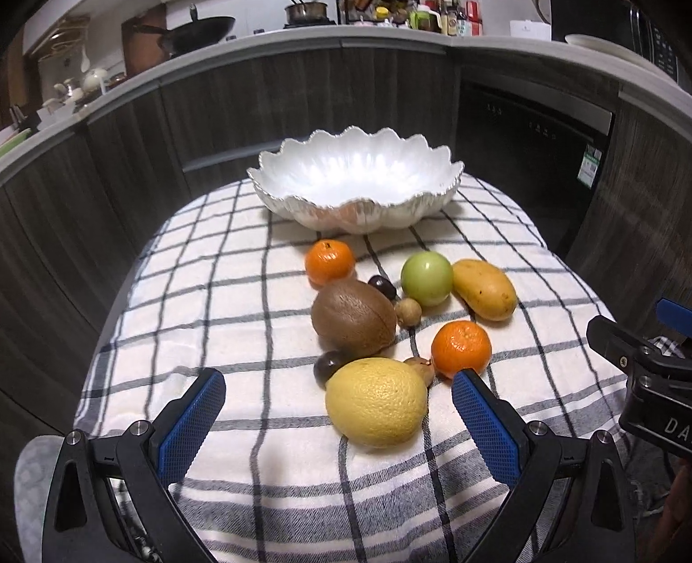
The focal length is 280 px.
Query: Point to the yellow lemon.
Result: (378, 402)
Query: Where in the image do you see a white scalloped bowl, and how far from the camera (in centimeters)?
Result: (440, 176), 36.2 cm
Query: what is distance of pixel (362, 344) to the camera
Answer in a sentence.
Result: The camera sees pixel (362, 344) at a depth of 18.5 cm.
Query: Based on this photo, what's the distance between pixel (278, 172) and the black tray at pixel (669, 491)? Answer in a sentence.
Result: This image doesn't seem to have a black tray in it.
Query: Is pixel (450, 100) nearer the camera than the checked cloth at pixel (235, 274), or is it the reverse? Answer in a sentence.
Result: Pixel (450, 100) and the checked cloth at pixel (235, 274) differ in depth, and the closer of them is the checked cloth at pixel (235, 274).
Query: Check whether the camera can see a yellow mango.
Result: Yes
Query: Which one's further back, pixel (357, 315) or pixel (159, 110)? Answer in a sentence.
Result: For pixel (357, 315) versus pixel (159, 110), the deeper object is pixel (159, 110).
